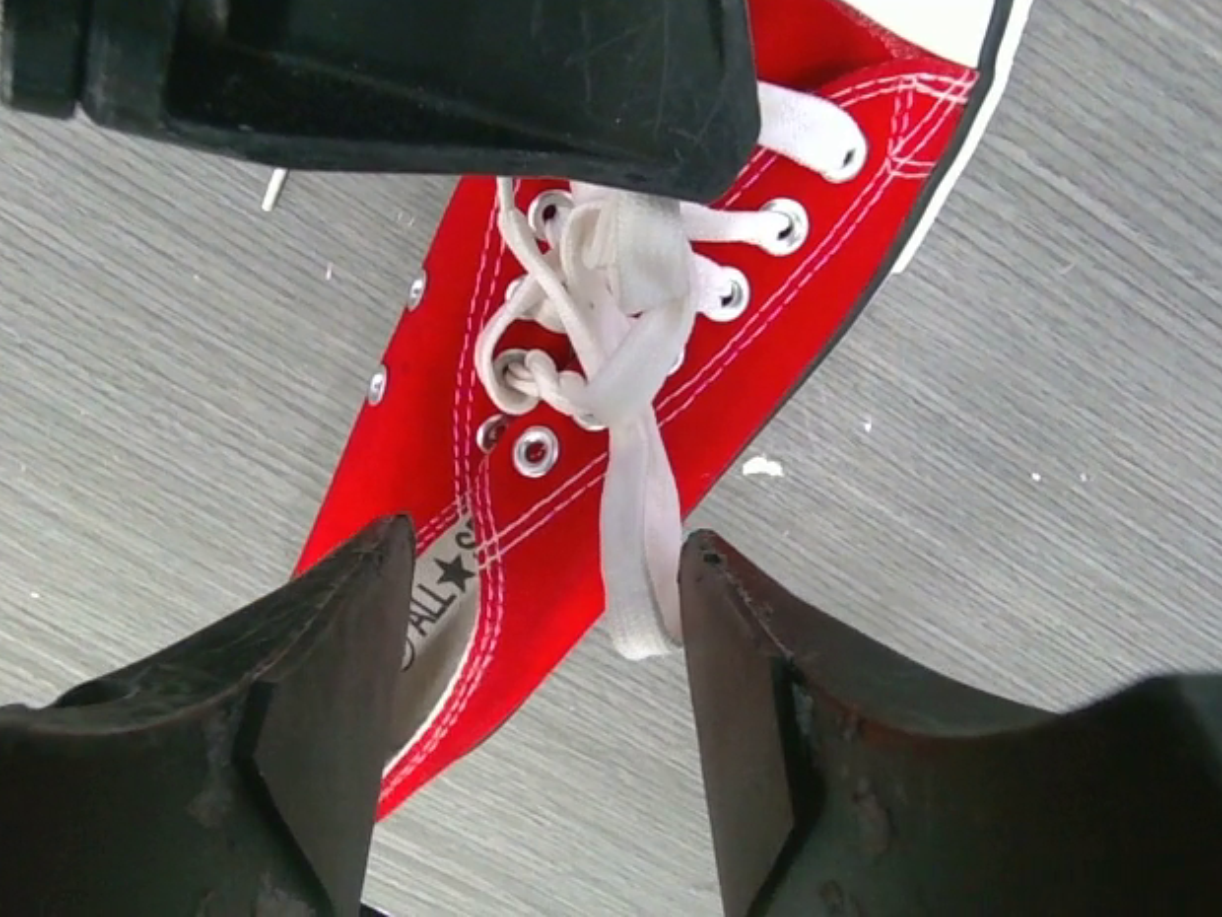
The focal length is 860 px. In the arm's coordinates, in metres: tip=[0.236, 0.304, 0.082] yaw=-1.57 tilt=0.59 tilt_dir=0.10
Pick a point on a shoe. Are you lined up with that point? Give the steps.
Shoe: at (544, 464)
Spot straight below the gripper: (548, 509)
Offset right in the image ≈ -0.001 m
Offset up in the image ≈ 0.008 m
Image right, in the arm's axes = (cos(yaw), sin(yaw)) = (cos(-1.57), sin(-1.57)) = (0.001, -1.000)
Image up, in the arm's axes = (-sin(yaw), cos(yaw)) = (1.000, 0.001)
Move = offset right × image right + offset up × image up = -0.001 × (0.001, -1.000) + 0.008 × (1.000, 0.001) = (0.008, 0.001) m
New position = tip + move = (0.236, 0.304) + (0.008, 0.001) = (0.244, 0.305) m
Distance to move = √(0.008² + 0.001²) = 0.008 m
Lined up (within 0.02 m)? 0.008 < 0.02, so yes
